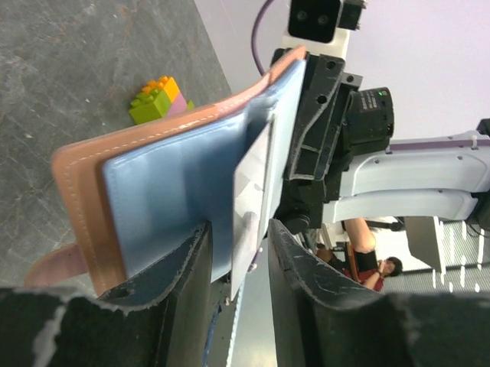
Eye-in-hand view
<question>Figure out the distance from the fingertips to the white credit card located at (253, 166).
A) 31 millimeters
B) 52 millimeters</question>
<answer>A)</answer>
